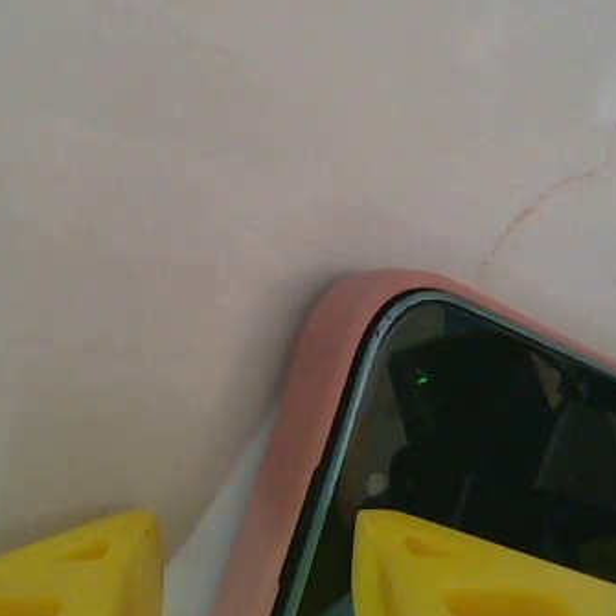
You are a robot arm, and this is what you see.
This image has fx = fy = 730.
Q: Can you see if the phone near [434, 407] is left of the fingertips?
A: nope
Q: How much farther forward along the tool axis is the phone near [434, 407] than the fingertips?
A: About 1.6 cm, forward only.
